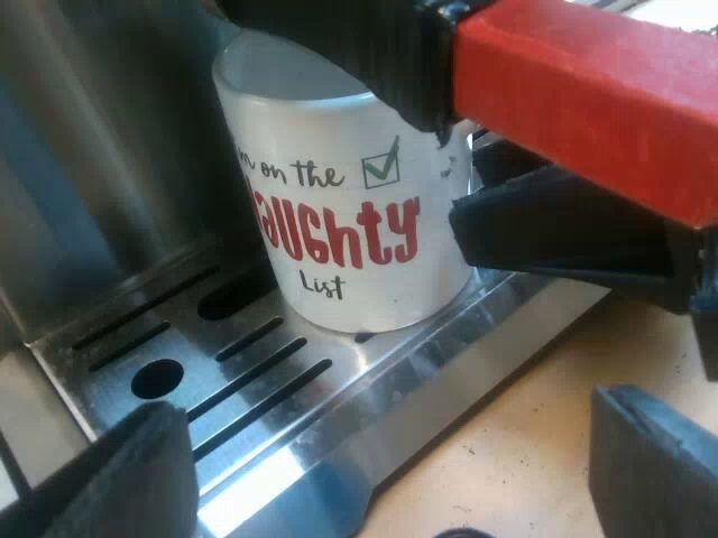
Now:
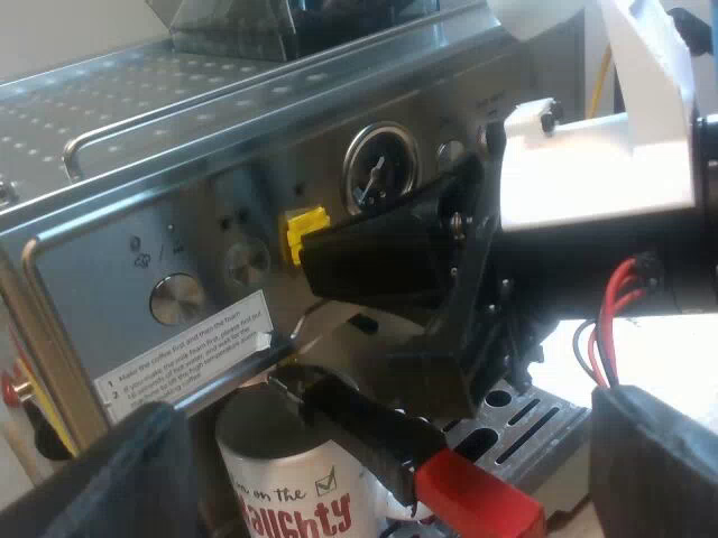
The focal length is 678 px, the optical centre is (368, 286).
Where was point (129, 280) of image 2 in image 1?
out of view
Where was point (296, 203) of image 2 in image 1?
out of view
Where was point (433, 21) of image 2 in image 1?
out of view
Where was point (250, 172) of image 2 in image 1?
out of view
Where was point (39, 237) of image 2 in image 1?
out of view
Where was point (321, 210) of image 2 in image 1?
out of view
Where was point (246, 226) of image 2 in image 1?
out of view
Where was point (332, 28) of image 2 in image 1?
out of view
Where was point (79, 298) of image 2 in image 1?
out of view
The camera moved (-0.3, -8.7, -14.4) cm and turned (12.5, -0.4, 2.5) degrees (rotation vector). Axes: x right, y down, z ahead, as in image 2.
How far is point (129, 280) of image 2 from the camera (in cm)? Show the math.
In image 1: out of view, so can't triangulate
Estimated depth ~ 22.1 cm
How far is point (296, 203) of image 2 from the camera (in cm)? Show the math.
In image 1: out of view, so can't triangulate
Estimated depth ~ 25.7 cm
